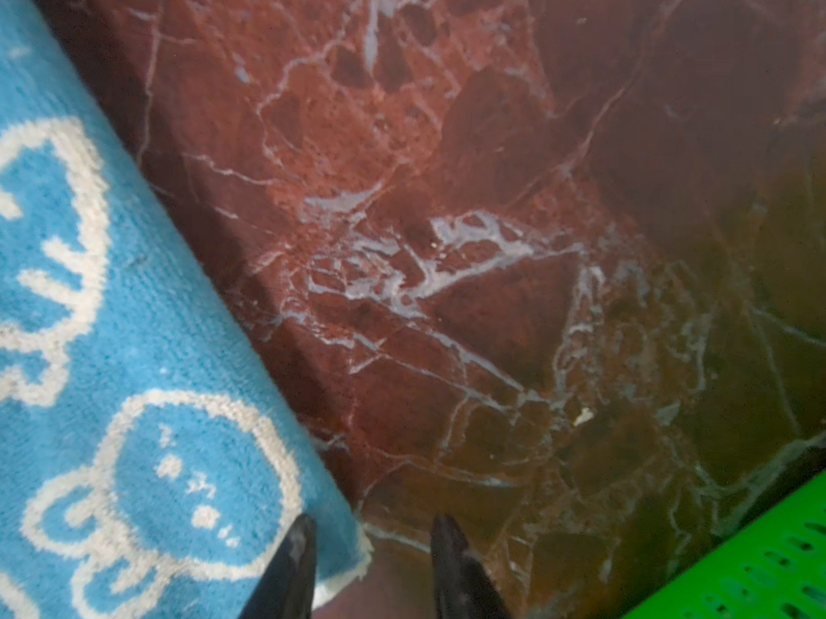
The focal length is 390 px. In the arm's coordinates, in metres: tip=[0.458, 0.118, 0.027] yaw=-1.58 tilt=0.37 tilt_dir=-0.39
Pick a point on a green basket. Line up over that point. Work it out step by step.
Green basket: pixel (818, 578)
Going straight down, the gripper lands at: (361, 516)
Error right in the picture ≈ 0.118 m
Error up in the picture ≈ -0.016 m
Picture right, in the arm's axes = (cos(yaw), sin(yaw)) = (cos(-1.58), sin(-1.58)) = (-0.009, -1.000)
Picture up, in the arm's axes = (-sin(yaw), cos(yaw)) = (1.000, -0.009)
Move = error right × picture right + error up × picture up = 0.118 × (-0.009, -1.000) + (-0.016) × (1.000, -0.009) = (-0.017, -0.118) m
Goal = tip + move = (0.458, 0.118) + (-0.017, -0.118) = (0.441, 0.000) m
Distance to move = √((-0.017)² + (-0.118)²) = 0.119 m
Lined up already (within 0.02 m)? 0.119 ≥ 0.02, so no
